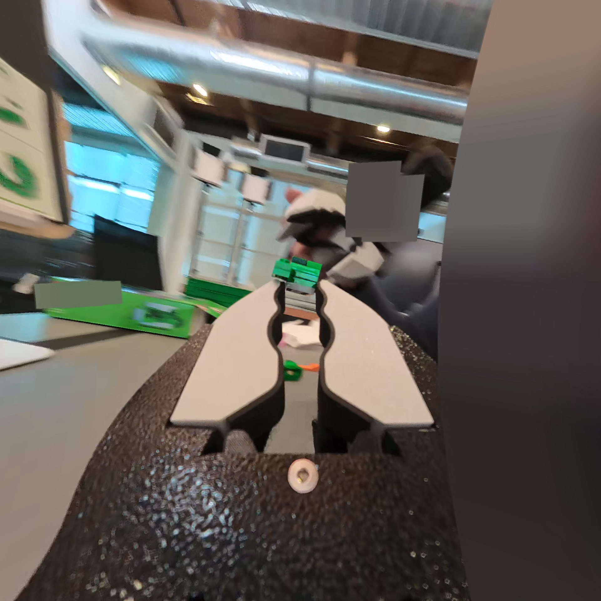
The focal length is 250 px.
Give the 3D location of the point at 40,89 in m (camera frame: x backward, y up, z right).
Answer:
(-0.341, 0.285, -0.351)

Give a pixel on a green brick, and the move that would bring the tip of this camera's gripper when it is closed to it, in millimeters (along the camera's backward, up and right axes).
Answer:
(292, 371), offset (-292, -131, -14)

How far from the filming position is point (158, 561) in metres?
0.040

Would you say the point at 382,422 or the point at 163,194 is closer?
the point at 382,422

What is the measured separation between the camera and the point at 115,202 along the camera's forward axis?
4.550 m

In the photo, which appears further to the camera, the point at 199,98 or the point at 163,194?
the point at 163,194

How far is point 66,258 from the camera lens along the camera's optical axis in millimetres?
3010

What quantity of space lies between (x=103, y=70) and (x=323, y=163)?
263.8 cm

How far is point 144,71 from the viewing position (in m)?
2.549

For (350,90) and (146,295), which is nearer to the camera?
(146,295)

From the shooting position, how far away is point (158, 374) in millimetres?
75

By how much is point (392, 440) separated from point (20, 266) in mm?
3942

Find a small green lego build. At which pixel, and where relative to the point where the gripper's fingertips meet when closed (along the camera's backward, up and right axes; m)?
(299, 271), offset (0.013, 0.006, -0.001)

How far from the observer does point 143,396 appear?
69 mm

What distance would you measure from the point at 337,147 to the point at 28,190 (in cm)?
425.9

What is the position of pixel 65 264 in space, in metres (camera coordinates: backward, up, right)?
(-2.975, 0.423, -2.768)

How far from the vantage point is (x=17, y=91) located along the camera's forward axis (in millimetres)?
310

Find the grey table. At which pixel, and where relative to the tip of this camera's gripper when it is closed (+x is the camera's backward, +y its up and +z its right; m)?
(81,374), offset (-0.149, -0.094, -0.255)

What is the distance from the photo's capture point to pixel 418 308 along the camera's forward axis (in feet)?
1.206

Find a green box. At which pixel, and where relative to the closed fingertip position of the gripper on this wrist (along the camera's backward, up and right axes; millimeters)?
(130, 315), offset (-372, -41, -349)
